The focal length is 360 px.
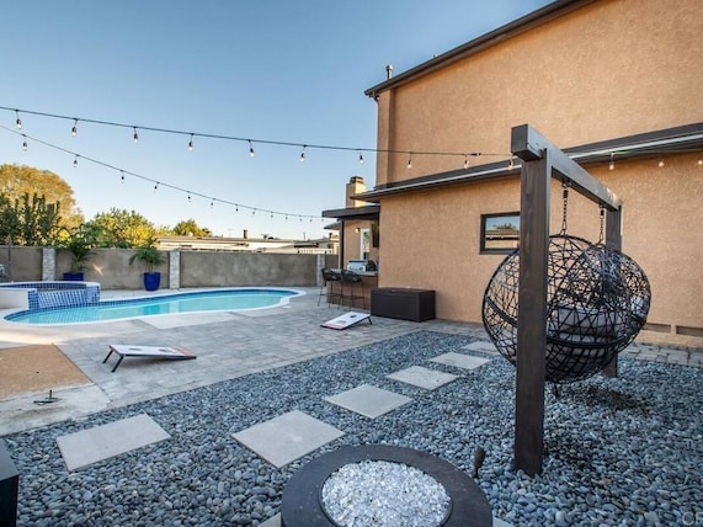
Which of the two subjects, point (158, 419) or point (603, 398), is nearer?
point (158, 419)

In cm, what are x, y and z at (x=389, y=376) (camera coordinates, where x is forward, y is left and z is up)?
(440, -47, -139)

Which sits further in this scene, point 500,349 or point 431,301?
point 431,301

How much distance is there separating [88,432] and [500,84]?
9.31m

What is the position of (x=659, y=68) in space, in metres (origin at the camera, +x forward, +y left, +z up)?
(6.13, -5.31, 3.37)

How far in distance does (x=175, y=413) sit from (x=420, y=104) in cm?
919

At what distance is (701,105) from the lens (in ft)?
19.0

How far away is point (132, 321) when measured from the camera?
7652 mm

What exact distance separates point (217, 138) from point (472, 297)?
631 cm

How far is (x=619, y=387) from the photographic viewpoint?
4044 mm

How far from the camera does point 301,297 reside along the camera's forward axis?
1259cm

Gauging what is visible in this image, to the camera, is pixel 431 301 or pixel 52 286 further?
pixel 52 286

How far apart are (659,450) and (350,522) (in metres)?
2.65

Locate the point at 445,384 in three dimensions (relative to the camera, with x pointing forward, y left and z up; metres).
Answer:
(4.13, -1.09, -1.41)

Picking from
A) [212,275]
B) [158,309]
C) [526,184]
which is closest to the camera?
[526,184]

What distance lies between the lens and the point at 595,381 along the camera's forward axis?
428 cm

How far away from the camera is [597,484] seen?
2286mm

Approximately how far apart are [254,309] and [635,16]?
10079 mm

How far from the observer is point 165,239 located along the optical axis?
2454 centimetres

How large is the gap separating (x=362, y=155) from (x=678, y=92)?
5.79 meters

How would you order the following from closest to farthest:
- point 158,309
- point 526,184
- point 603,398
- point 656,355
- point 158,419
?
1. point 526,184
2. point 158,419
3. point 603,398
4. point 656,355
5. point 158,309

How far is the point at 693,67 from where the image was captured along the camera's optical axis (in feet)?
19.2

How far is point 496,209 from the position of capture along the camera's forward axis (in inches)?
295
